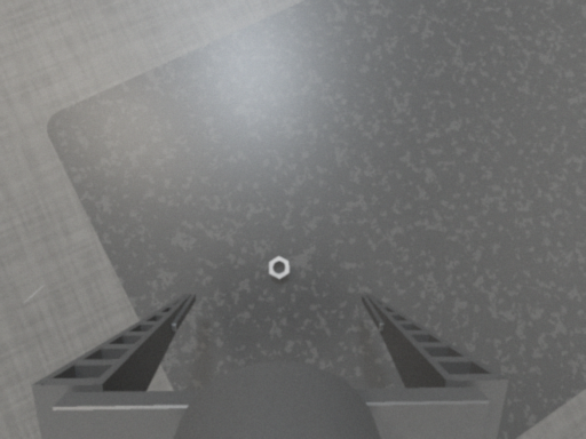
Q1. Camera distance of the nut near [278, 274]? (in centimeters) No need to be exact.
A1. Approximately 19 centimeters.

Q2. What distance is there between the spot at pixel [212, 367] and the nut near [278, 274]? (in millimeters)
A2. Approximately 74 millimeters.

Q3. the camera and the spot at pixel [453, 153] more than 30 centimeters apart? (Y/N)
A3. N.

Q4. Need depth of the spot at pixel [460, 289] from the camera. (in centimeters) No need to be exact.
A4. Approximately 20 centimeters.

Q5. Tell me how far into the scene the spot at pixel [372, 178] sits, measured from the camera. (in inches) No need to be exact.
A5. Approximately 8 inches.

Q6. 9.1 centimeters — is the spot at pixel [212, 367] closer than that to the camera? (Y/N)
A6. N.

